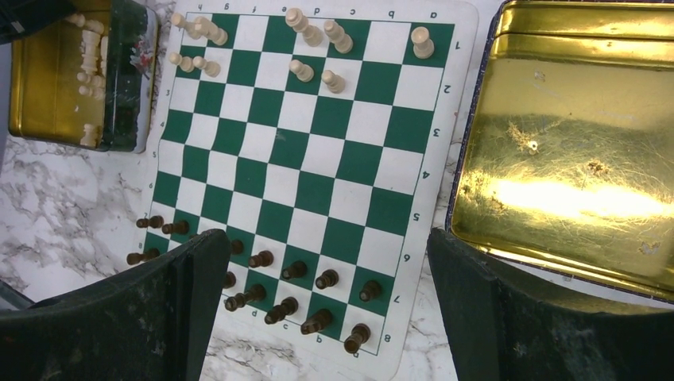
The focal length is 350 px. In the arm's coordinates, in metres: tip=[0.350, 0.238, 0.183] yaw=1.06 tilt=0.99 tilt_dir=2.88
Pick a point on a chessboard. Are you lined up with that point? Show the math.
Chessboard: pixel (298, 163)
Going straight down, the gripper lands at: (400, 226)
Gap right in the picture ≈ -0.098 m
Gap up in the picture ≈ 0.062 m
Picture right, in the arm's axes = (cos(yaw), sin(yaw)) = (cos(1.06), sin(1.06)) = (0.489, 0.872)
Picture up, in the arm's axes = (-sin(yaw), cos(yaw)) = (-0.872, 0.489)
Move = gap right · picture right + gap up · picture up = -0.098 · (0.489, 0.872) + 0.062 · (-0.872, 0.489) = (-0.102, -0.055) m
Target = tip + move = (0.350, 0.238) + (-0.102, -0.055) = (0.248, 0.183) m
Distance to move = √((-0.102)² + (-0.055)²) = 0.116 m
Lined up (within 0.02 m)? 0.116 ≥ 0.02, so no
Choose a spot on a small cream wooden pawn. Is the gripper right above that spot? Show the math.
Small cream wooden pawn: pixel (300, 69)
Going straight down, the gripper lands at: (400, 226)
Gap right in the picture ≈ -0.083 m
Gap up in the picture ≈ 0.144 m
Picture right, in the arm's axes = (cos(yaw), sin(yaw)) = (cos(1.06), sin(1.06)) = (0.489, 0.872)
Picture up, in the arm's axes = (-sin(yaw), cos(yaw)) = (-0.872, 0.489)
Move = gap right · picture right + gap up · picture up = -0.083 · (0.489, 0.872) + 0.144 · (-0.872, 0.489) = (-0.166, -0.002) m
Target = tip + move = (0.350, 0.238) + (-0.166, -0.002) = (0.184, 0.236) m
Distance to move = √((-0.166)² + (-0.002)²) = 0.166 m
Lined up (within 0.02 m)? 0.166 ≥ 0.02, so no
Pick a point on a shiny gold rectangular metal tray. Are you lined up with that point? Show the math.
Shiny gold rectangular metal tray: pixel (563, 205)
Going straight down, the gripper lands at: (400, 226)
Gap right in the picture ≈ 0.123 m
Gap up in the picture ≈ 0.015 m
Picture right, in the arm's axes = (cos(yaw), sin(yaw)) = (cos(1.06), sin(1.06)) = (0.489, 0.872)
Picture up, in the arm's axes = (-sin(yaw), cos(yaw)) = (-0.872, 0.489)
Move = gap right · picture right + gap up · picture up = 0.123 · (0.489, 0.872) + 0.015 · (-0.872, 0.489) = (0.047, 0.115) m
Target = tip + move = (0.350, 0.238) + (0.047, 0.115) = (0.397, 0.353) m
Distance to move = √(0.047² + 0.115²) = 0.124 m
Lined up (within 0.02 m)? 0.124 ≥ 0.02, so no
